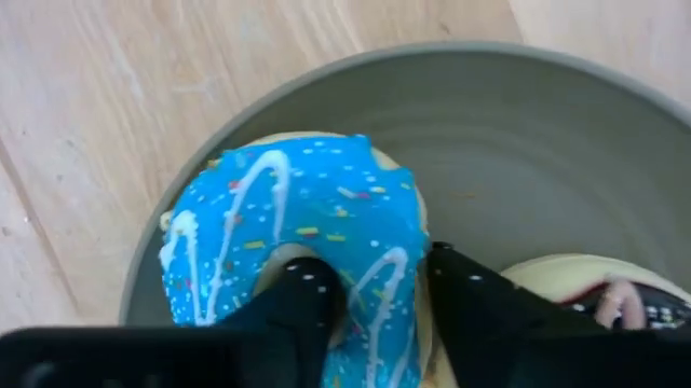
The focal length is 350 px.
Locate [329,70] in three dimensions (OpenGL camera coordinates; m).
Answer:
(-0.006, 0.043, -0.119)

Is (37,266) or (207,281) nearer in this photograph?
(207,281)

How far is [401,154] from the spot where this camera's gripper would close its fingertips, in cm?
3.4

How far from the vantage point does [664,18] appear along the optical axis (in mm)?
108

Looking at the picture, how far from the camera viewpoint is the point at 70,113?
13.2 cm

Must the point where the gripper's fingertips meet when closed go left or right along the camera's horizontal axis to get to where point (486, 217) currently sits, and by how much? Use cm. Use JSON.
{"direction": "right", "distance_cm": 3.6}

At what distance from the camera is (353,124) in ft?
0.393

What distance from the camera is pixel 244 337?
0.123 ft

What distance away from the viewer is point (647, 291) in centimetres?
9.7

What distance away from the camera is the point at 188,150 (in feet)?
0.420

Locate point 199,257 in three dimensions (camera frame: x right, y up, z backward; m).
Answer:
(-0.039, -0.017, -0.093)

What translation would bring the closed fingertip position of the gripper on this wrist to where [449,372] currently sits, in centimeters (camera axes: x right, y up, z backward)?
(2.2, -3.8, 0.0)

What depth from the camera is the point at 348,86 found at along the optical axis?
119 millimetres

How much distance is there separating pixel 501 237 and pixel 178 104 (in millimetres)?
124

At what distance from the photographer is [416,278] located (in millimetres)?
93

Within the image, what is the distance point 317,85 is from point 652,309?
119 mm

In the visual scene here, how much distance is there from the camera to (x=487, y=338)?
0.227 ft

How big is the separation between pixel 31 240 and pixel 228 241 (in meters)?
0.107

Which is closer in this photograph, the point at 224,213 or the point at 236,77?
the point at 224,213

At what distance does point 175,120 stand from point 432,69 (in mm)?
93

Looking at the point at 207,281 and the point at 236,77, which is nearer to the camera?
the point at 207,281

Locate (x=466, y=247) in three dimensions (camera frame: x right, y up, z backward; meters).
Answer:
(0.041, -0.018, -0.119)

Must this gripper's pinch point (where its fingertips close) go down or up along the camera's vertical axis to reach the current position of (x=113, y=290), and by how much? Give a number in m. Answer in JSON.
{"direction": "down", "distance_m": 0.019}

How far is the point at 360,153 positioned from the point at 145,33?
9.6 cm

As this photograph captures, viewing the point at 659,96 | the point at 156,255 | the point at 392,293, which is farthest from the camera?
the point at 156,255

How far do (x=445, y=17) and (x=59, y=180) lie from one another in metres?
0.155

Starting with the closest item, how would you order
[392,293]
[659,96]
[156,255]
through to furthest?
[392,293]
[659,96]
[156,255]
